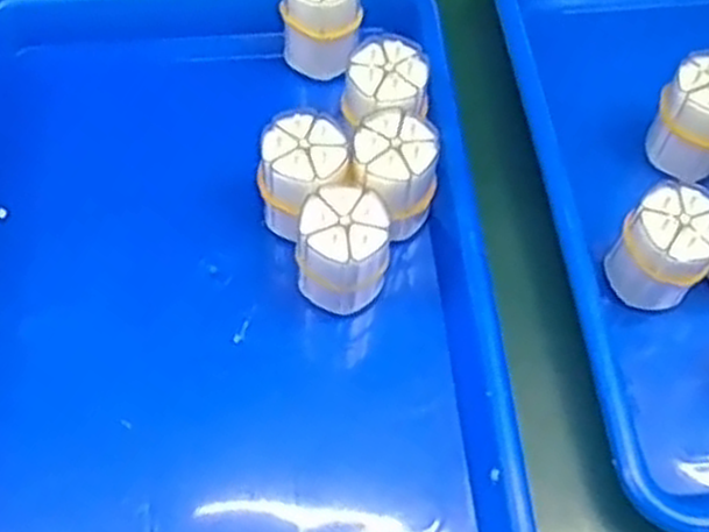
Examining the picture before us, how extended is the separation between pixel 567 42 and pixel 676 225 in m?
0.173

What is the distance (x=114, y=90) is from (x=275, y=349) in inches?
6.96

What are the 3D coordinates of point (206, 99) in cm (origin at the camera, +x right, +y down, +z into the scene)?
(-8.1, -9.2, 50.6)

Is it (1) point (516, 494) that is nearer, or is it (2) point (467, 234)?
(1) point (516, 494)

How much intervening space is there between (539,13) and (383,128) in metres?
0.164

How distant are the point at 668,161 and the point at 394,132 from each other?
0.152 m

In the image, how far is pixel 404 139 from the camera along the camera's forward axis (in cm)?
41.0

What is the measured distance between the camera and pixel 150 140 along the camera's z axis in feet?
1.626

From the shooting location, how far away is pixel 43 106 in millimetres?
479

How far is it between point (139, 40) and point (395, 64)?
6.25 inches

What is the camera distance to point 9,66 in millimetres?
479

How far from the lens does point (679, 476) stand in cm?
40.0

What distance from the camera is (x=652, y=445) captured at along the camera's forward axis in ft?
1.342

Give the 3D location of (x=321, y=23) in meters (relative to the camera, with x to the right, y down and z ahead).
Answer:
(-0.016, -0.122, 0.461)

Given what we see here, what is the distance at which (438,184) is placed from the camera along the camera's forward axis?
44.4cm

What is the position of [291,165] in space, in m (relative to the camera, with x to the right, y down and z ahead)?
(-0.027, -0.044, 0.401)

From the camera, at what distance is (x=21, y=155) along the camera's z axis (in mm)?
465

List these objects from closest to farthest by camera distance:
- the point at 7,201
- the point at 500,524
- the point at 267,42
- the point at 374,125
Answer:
the point at 500,524, the point at 374,125, the point at 7,201, the point at 267,42

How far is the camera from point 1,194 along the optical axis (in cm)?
45.5

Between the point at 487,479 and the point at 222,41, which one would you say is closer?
the point at 487,479

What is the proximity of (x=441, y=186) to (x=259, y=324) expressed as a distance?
109 mm

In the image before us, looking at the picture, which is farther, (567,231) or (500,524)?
(567,231)

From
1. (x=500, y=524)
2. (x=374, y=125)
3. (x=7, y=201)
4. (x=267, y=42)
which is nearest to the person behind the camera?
(x=500, y=524)
